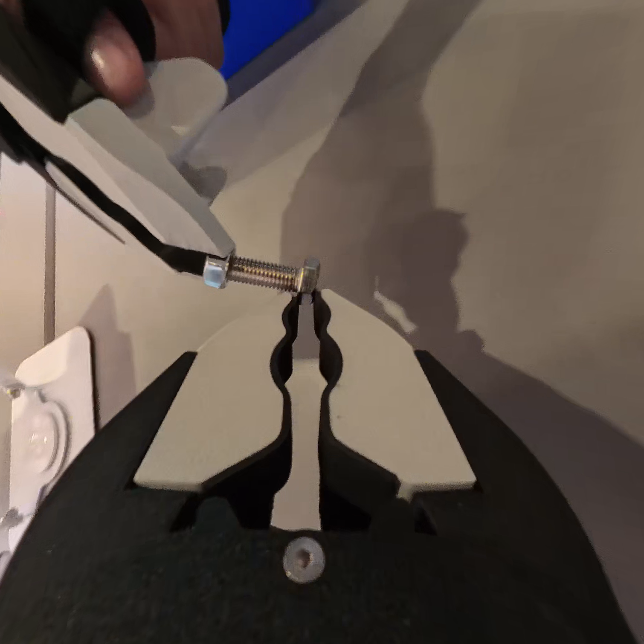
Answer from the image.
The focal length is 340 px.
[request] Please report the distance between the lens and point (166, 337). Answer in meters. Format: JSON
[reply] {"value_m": 0.311}
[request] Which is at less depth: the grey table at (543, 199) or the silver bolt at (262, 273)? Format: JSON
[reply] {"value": "silver bolt"}
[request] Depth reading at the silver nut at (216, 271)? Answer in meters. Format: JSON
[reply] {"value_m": 0.122}
